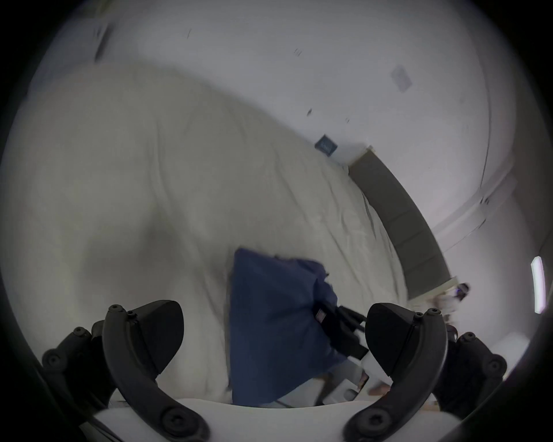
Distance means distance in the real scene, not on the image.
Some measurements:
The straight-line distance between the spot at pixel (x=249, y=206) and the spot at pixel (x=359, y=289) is 15.9in.
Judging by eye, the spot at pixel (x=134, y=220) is 5.7in from the camera.
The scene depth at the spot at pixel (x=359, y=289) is 16.9in.
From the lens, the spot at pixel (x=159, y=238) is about 6.3in away.
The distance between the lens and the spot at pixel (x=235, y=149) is 14.2in.
